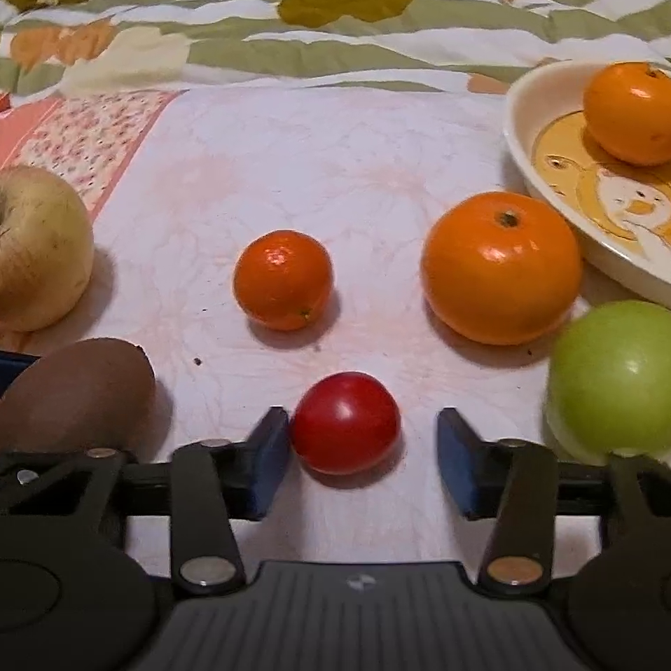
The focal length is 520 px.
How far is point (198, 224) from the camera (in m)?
0.242
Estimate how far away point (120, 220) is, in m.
0.248
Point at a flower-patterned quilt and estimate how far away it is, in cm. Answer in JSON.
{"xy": [244, 17], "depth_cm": 82.3}
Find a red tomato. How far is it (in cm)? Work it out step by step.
Position in the image: (345, 422)
Edge pixels: (345, 372), (345, 474)
Apparent span = 474 - 372 = 102 px
Actual span ≈ 3.1 cm
Distance = focal length · actual span / apparent span = 520 · 3.1 / 102 = 15.8 cm
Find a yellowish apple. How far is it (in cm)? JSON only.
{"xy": [15, 242], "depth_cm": 16.6}
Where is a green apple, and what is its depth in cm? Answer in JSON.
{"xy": [622, 388], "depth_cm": 13.1}
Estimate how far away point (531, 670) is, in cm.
4.0
